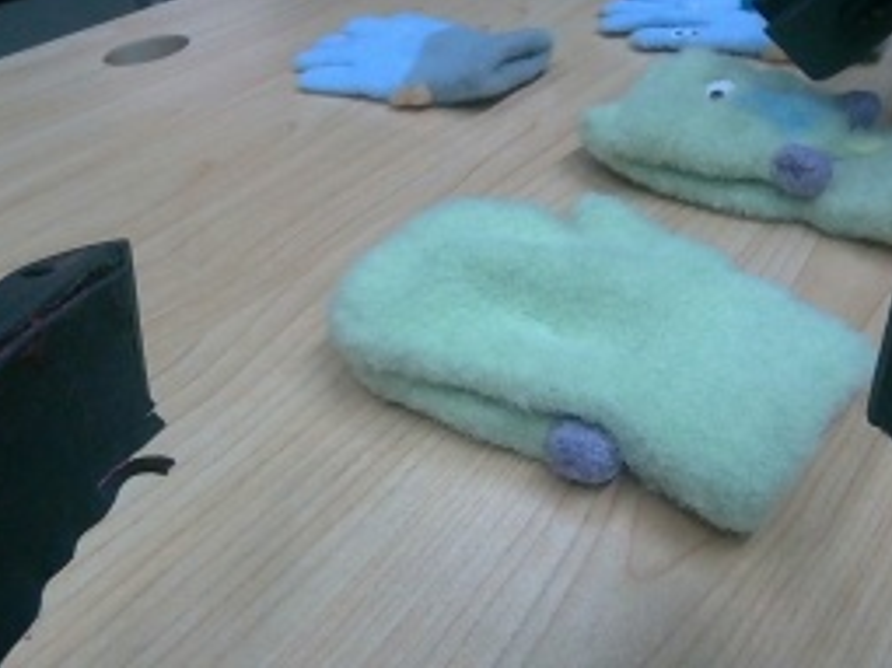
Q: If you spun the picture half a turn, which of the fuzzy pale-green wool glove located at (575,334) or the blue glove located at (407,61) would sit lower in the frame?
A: The blue glove.
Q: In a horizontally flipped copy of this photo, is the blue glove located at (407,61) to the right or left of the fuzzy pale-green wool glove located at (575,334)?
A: Right.
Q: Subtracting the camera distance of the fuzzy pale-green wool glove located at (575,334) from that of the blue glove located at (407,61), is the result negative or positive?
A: Positive.
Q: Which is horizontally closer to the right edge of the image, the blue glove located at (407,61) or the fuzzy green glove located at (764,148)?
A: The fuzzy green glove.
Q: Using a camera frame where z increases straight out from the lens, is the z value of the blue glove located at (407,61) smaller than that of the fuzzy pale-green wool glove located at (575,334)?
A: No.
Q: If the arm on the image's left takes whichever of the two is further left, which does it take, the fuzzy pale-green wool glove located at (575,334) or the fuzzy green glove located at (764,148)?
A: The fuzzy pale-green wool glove.
